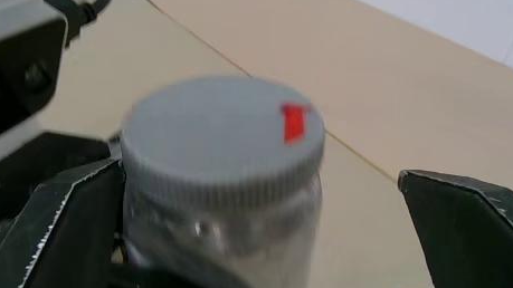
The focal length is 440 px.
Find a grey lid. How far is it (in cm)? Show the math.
Pixel: (206, 143)
Endpoints: (121, 142), (323, 142)
Size in the image = 323 - 121 = 202 px
True size ≈ 4.4 cm
Distance = focal length * true size / size in the image = 440 * 4.4 / 202 = 9.6 cm
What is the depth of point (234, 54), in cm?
53.4
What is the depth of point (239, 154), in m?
0.09
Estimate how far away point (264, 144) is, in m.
0.09
